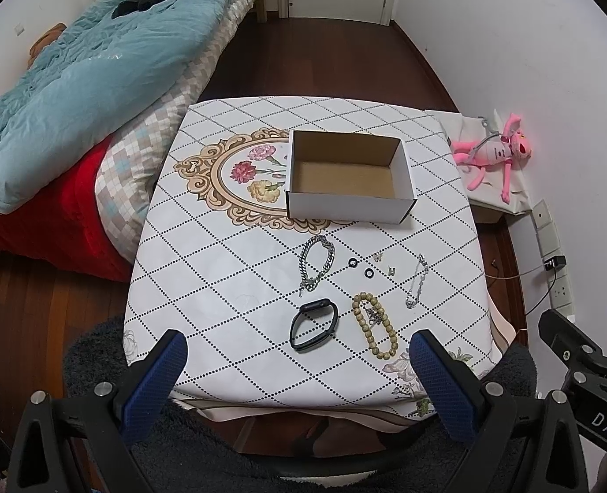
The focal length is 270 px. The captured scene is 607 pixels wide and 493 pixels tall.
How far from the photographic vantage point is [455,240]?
400 mm

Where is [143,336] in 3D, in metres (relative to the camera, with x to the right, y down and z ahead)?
(-0.231, 0.130, 0.327)

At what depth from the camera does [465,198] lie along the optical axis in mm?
433

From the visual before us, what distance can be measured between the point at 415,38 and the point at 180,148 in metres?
1.89

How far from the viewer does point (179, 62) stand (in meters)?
0.49

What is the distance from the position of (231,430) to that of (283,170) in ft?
2.35

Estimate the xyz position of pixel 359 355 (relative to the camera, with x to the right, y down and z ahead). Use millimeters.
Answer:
(75, 144, 331)

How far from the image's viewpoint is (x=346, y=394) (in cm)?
31.0

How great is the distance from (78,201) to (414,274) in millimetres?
609

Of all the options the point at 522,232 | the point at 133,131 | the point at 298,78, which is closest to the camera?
the point at 133,131

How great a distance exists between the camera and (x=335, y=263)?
1.250 ft

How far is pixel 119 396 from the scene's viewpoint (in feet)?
0.19

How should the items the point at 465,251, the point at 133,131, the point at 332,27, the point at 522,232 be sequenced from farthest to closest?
the point at 332,27
the point at 522,232
the point at 133,131
the point at 465,251

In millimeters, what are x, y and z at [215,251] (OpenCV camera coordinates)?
(-129, 7, 383)

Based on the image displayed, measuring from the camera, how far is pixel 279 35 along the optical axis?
1.50 metres

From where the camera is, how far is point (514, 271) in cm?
78.0

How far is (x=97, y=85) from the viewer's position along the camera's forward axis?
1.141 feet

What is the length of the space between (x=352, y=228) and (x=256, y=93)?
1130 millimetres

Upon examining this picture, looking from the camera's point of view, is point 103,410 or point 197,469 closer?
point 103,410

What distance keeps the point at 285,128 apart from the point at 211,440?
20.71 inches

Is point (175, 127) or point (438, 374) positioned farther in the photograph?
point (175, 127)

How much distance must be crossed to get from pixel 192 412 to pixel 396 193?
18.24 inches
